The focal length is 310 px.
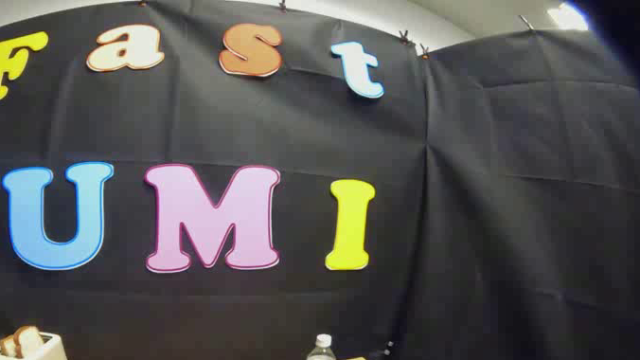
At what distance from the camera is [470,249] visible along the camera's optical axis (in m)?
0.90

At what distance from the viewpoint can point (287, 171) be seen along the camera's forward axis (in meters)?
0.86

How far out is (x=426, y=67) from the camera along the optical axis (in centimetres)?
117.2

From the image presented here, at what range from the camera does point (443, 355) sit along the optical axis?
81.7 centimetres

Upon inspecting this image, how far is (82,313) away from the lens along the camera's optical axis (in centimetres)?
54.6

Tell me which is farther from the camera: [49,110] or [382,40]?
[382,40]

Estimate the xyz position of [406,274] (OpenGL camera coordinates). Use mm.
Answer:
(312, -345, -996)

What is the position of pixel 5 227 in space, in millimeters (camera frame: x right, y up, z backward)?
(-801, -86, -489)

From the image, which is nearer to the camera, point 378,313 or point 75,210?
point 75,210

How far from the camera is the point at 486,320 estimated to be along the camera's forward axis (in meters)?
0.77

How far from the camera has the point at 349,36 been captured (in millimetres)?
1083

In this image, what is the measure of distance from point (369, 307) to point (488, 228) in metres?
0.48

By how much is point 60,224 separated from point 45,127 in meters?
0.32

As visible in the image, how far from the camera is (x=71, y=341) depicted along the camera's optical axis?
0.51 m

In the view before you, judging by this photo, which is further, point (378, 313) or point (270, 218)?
point (378, 313)

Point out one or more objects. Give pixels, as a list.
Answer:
- water bottle [319, 356]

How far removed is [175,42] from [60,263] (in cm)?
80.0

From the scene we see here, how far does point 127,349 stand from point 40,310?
281 millimetres
